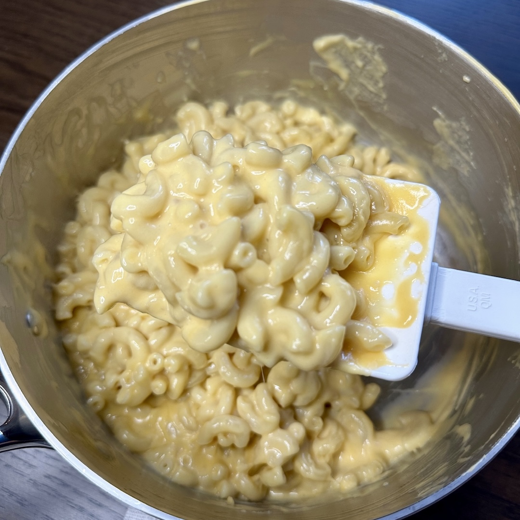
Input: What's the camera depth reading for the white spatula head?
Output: 22.0 cm
